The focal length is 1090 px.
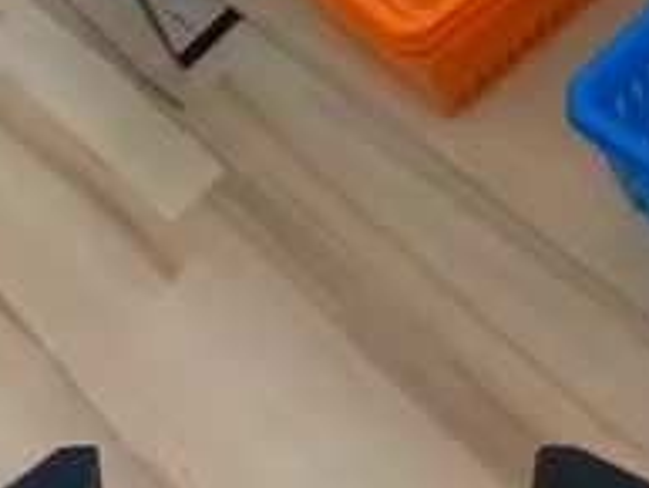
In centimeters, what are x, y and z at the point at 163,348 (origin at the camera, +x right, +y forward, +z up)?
(-8.4, 55.4, -5.4)

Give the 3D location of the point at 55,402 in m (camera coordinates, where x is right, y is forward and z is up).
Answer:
(-0.141, 0.556, -0.083)

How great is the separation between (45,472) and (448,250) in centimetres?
45.6

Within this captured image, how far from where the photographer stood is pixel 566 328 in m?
0.508

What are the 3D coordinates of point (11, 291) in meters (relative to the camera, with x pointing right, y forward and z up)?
(-0.175, 0.595, -0.026)

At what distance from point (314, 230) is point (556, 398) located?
0.151 m

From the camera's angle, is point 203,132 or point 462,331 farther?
point 203,132

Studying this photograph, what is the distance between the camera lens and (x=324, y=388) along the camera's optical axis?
523 mm

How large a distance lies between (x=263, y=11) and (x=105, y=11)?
26.1cm

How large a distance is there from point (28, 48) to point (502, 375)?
14.42 inches

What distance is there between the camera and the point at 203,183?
595mm

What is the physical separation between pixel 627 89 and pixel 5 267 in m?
0.389

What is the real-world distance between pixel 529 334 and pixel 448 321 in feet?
0.125

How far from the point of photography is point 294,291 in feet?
1.807

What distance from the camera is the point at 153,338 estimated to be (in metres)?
0.558

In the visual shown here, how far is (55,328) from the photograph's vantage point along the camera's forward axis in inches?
22.70

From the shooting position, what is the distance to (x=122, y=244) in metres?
0.590

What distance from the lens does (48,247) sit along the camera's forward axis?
23.69 inches

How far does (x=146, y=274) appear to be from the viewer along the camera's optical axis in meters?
0.577
